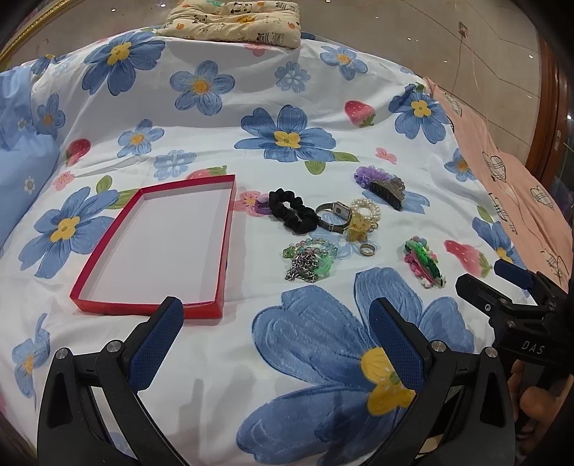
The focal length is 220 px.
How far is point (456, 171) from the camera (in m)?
0.512
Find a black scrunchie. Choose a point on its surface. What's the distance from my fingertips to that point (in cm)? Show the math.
Where the fingertips would meet: at (276, 293), depth ≈ 13.1 cm
Black scrunchie: at (307, 224), depth ≈ 32.4 cm
Forward = object depth − fingertip depth = 32.4 − 13.1 = 19.3 cm
Right of the fingertips ≈ 4.7 cm
Down from the fingertips ≈ -5.2 cm
Distance = √(forward² + right² + down²) = √(19.3² + 4.7² + (-5.2)²) = 20.5 cm
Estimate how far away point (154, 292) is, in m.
0.235
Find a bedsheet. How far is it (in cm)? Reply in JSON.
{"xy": [291, 379], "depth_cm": 15.6}
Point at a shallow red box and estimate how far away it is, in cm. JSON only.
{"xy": [166, 245], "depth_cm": 29.8}
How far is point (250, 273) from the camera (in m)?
0.260
